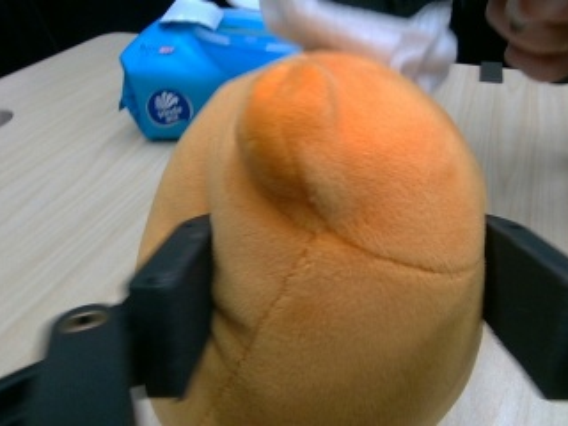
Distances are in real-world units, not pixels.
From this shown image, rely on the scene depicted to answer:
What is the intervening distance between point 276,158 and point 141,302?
33 mm

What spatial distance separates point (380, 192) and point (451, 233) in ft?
0.05

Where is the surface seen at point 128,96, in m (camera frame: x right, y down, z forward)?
(-0.116, -0.088, 0.299)

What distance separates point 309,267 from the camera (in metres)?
0.07

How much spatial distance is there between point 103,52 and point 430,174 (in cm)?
54.0

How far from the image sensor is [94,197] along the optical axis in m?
0.27

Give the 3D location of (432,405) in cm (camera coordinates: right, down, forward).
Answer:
(3.0, 3.9, 7.6)

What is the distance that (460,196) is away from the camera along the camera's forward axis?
7.2cm

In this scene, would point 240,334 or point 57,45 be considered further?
point 57,45

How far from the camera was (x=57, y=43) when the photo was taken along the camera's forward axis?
1.38 metres

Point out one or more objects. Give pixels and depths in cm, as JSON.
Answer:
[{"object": "wipe", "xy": [362, 36], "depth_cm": 11.4}]

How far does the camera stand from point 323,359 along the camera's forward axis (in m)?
0.07

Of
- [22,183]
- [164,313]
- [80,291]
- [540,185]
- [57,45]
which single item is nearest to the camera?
[164,313]

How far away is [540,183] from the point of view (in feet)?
0.79

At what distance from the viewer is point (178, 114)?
29.6 cm

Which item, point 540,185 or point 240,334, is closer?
point 240,334

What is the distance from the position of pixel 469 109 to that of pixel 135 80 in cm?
26.9

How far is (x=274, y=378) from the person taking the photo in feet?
0.23
